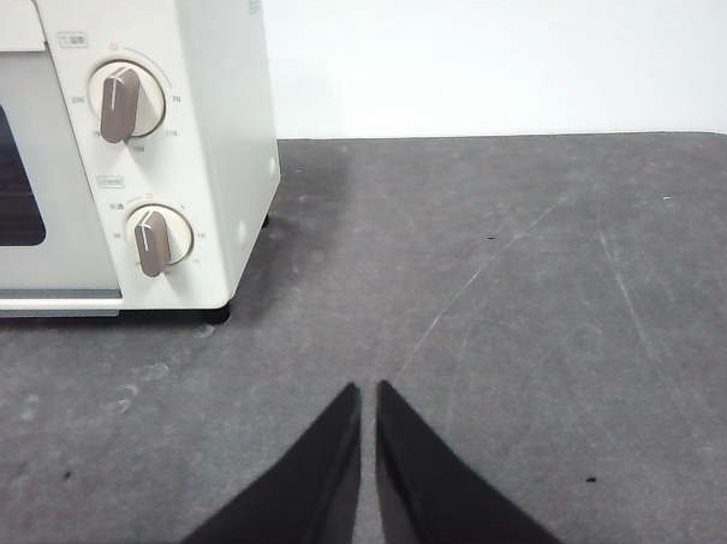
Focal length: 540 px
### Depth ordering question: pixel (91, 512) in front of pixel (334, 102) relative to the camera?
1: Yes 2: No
1

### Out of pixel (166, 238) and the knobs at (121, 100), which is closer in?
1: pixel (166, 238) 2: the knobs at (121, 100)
2

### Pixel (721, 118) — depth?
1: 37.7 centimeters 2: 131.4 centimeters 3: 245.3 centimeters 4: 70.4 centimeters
4

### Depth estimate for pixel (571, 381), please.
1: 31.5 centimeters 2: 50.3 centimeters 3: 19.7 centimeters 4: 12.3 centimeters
1

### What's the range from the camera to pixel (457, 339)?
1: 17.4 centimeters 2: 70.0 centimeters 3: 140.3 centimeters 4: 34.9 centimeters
4

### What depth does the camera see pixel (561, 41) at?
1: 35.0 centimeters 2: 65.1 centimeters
2

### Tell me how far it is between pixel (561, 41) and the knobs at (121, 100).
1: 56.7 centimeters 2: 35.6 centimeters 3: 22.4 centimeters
1

